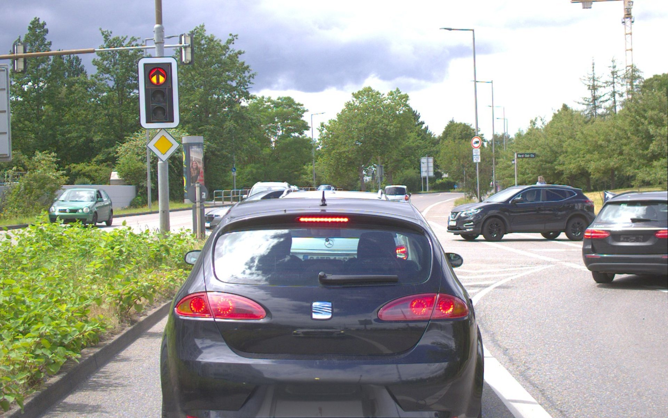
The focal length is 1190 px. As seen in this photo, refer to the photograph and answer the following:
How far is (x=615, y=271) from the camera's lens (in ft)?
58.3

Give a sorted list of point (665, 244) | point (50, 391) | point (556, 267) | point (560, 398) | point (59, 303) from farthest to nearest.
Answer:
point (556, 267)
point (665, 244)
point (59, 303)
point (560, 398)
point (50, 391)

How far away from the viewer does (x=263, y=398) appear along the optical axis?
574 centimetres

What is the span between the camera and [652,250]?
17513 millimetres

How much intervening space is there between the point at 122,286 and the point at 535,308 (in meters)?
5.72

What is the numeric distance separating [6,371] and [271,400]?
2.94m

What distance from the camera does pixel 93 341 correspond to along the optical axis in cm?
955

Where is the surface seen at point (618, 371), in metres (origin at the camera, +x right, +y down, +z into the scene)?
(2.44, 1.41, 10.15)

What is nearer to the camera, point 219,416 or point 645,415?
point 219,416

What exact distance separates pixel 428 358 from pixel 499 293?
467 inches

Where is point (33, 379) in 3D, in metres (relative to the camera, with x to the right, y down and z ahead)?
(-1.98, 1.15, 7.91)

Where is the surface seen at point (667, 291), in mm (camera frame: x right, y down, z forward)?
(5018, 1289, 17804)

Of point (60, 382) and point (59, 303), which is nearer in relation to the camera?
point (60, 382)

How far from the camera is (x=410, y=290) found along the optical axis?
6.00 metres

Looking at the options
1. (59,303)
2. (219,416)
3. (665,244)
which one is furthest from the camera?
(665,244)

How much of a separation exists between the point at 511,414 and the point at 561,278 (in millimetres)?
12415

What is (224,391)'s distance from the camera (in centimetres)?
600

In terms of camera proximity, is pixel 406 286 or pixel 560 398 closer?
pixel 406 286

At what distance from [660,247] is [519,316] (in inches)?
164

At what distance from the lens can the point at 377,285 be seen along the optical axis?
21.0 feet

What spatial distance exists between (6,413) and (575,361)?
5634 millimetres

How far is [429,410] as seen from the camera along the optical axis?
19.2 feet

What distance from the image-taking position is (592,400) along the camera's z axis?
28.5 ft
